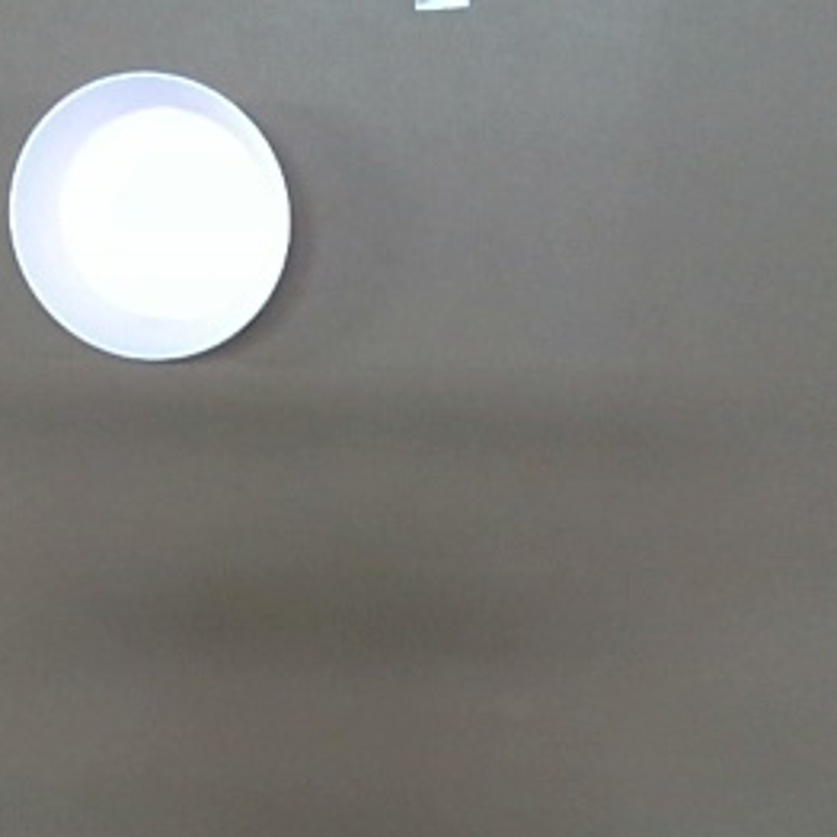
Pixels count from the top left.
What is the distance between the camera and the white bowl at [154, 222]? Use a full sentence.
The distance from the camera to the white bowl at [154, 222] comes out to 56.7 centimeters.
